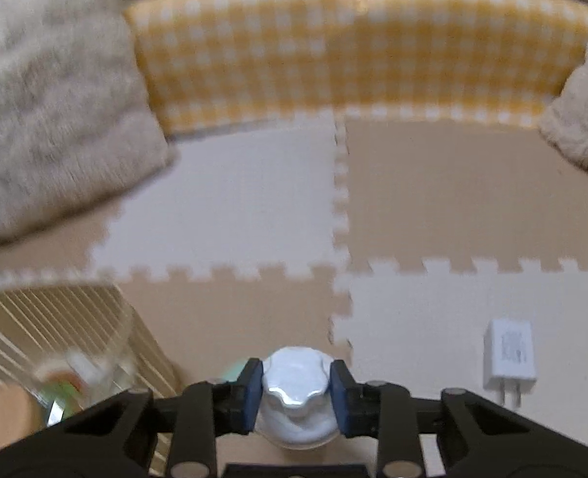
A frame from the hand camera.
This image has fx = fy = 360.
The distance from the camera to the spot at pixel (43, 473) is 4.2 cm.
The camera sees the spot at pixel (552, 293) at a depth of 26.0 cm.
Ranking the spot at pixel (38, 24) and the spot at pixel (234, 355) by depth, the farther comes out as the spot at pixel (38, 24).
Looking through the camera, the spot at pixel (102, 295) is about 21.6 cm away.
In this image, the depth of the spot at pixel (484, 282) is roughly 28.2 cm.
The spot at pixel (83, 250) is at a depth of 39.6 cm.
The spot at pixel (234, 355) and the spot at pixel (43, 473) sit about 23.1 cm from each other.
